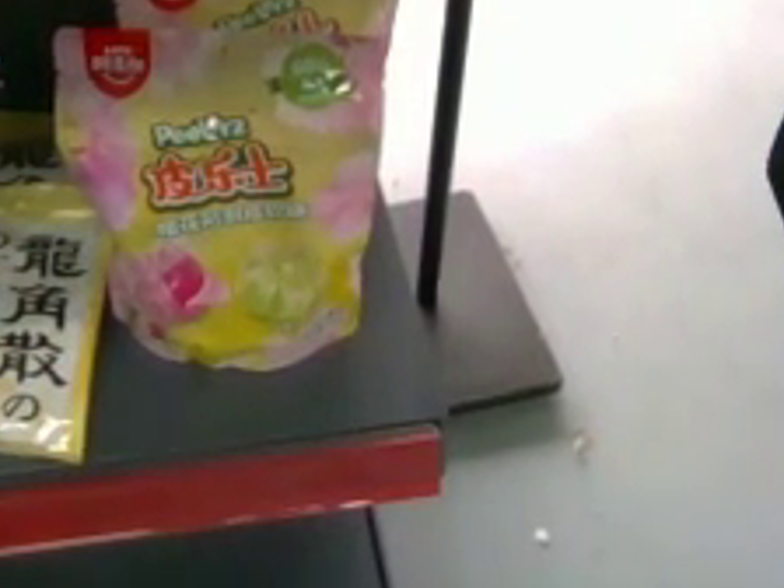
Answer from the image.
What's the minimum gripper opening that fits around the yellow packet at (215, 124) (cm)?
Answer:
Approx. 15.5 cm.
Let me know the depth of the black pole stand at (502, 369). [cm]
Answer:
Approx. 125.7 cm.
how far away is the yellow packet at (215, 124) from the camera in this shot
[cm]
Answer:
Approx. 59.6 cm.
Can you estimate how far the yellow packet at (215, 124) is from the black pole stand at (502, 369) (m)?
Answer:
Approx. 0.761 m.
